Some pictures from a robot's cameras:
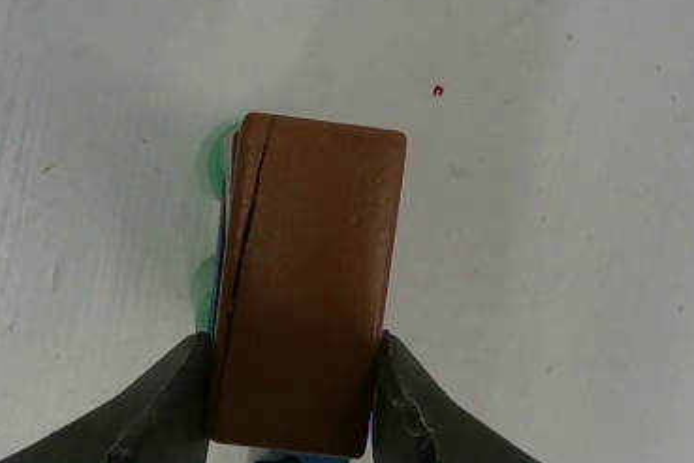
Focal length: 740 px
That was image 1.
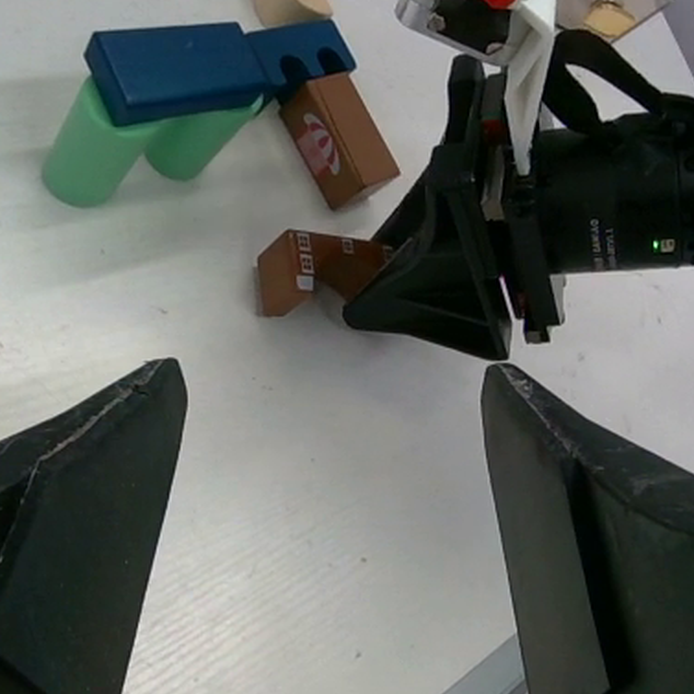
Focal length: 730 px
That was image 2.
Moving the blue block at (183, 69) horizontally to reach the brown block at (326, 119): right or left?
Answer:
Right
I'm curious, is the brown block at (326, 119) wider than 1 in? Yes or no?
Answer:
Yes
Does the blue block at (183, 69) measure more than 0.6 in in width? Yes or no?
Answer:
Yes
